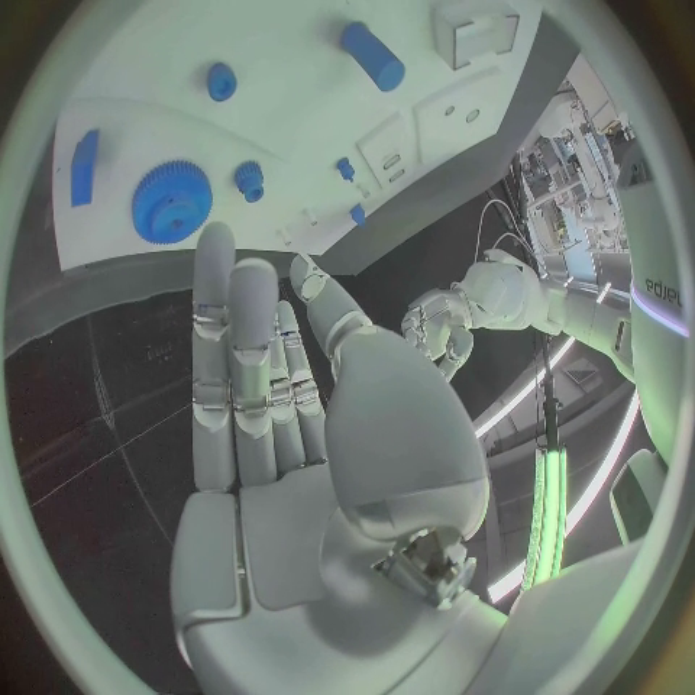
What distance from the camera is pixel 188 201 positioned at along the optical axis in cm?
9.1

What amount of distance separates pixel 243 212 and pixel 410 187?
285mm

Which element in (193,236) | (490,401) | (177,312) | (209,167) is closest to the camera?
(209,167)

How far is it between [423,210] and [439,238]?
0.870ft

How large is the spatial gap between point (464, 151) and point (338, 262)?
37.3 centimetres

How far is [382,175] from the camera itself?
21.4 cm

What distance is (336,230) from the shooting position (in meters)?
0.33

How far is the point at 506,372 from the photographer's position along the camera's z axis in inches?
40.86

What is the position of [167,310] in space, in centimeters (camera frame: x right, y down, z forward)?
(-56.8, -9.5, 48.1)

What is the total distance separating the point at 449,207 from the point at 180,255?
0.69 m

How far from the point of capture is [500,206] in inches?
21.46

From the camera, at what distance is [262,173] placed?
0.13 metres

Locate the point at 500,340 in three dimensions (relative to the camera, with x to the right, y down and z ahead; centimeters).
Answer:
(99.8, -3.0, 99.5)

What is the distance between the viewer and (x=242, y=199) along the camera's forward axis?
5.73 inches

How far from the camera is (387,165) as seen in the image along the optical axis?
7.71 inches

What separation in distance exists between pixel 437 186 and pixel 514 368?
4.104 feet

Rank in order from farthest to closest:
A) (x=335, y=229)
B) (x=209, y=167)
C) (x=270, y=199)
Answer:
(x=335, y=229), (x=270, y=199), (x=209, y=167)

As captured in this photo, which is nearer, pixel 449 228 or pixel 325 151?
pixel 325 151

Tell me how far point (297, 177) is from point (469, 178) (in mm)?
442

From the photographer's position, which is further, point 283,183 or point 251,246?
point 251,246

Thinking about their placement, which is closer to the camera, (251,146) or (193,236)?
(251,146)

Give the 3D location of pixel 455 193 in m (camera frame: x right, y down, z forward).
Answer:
(0.305, -0.331, 0.412)

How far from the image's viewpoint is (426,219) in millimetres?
539
